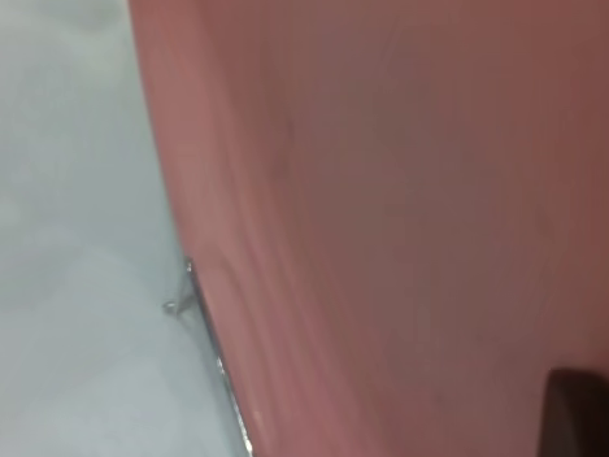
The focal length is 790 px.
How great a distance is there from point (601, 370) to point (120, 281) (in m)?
0.230

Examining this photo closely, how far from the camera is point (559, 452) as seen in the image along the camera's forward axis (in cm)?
11.3

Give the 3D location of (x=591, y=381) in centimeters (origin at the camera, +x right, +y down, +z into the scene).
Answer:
(4.2, 2.2, 11.6)

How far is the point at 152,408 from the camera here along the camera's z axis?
30.3cm

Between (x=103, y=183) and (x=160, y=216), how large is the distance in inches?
1.08

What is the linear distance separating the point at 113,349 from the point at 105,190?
0.067 meters

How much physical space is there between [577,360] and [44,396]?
225 millimetres

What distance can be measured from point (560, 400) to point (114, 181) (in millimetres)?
251

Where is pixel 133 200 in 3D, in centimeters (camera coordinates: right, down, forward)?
(-7.1, -1.2, 33.1)

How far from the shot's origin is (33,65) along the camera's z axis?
0.346 m

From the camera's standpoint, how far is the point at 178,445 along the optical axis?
0.300 metres

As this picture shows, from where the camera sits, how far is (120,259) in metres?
0.321

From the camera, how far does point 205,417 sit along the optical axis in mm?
304

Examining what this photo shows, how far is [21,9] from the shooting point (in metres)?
0.354

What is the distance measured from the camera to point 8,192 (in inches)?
12.78

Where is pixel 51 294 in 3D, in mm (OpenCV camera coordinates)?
(-99, 26, 313)

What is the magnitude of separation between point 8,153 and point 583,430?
28.3 centimetres

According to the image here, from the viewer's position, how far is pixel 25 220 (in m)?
0.322
